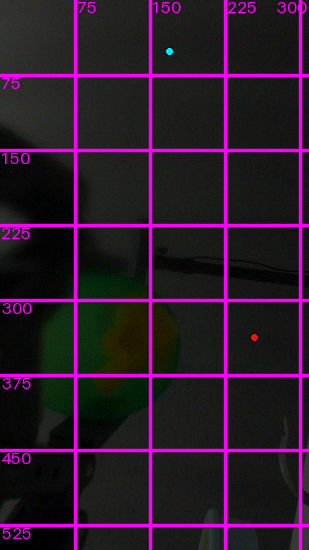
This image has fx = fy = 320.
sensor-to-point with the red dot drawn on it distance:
103.1 cm.
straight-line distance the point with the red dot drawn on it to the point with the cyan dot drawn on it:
105.9 cm.
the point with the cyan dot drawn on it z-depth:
114.7 cm.
